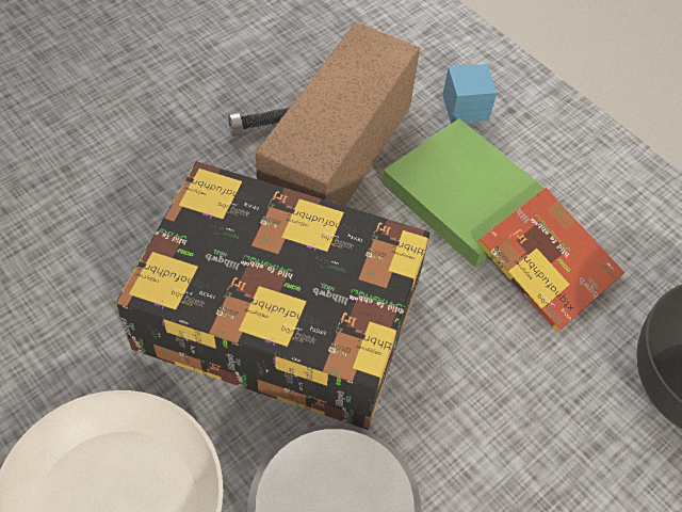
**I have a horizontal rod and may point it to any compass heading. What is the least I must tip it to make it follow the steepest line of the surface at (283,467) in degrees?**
0

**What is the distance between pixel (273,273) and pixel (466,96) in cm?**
21

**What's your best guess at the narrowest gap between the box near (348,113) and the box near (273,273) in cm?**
1

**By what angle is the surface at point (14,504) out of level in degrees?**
49

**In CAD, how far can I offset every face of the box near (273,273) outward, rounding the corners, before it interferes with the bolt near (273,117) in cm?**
6

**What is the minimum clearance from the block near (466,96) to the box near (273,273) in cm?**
13

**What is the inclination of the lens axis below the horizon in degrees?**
57

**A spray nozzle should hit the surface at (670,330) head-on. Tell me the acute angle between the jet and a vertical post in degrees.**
54

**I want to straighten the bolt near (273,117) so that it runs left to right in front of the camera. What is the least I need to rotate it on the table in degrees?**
16

